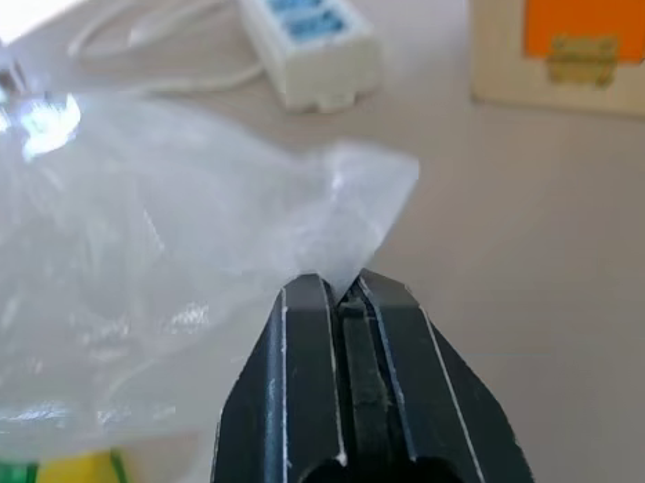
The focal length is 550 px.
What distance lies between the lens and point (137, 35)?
1.628 ft

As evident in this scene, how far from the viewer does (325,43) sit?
308mm

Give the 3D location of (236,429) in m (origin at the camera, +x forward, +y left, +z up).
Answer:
(0.059, 0.009, -0.021)

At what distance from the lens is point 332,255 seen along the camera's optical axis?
99 mm

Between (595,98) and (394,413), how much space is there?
25.4 centimetres

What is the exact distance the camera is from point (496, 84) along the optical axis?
11.46 inches

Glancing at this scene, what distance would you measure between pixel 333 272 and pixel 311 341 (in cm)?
2.9

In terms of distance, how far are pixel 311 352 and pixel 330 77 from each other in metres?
0.27

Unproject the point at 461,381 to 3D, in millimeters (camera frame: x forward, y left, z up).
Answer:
(66, -16, -17)

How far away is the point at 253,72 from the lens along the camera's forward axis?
1.199 feet

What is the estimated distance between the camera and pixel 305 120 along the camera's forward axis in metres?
0.31

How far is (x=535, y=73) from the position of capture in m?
0.28

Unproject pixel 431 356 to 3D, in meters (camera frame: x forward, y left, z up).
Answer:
(0.068, -0.013, -0.014)

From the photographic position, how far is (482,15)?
27.8cm

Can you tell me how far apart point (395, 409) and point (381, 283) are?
0.03 m

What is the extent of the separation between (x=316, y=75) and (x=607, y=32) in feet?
0.47

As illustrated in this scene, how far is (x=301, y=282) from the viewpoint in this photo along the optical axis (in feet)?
0.29

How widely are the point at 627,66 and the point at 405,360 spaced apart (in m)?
0.24

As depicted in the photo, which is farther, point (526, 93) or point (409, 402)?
point (526, 93)
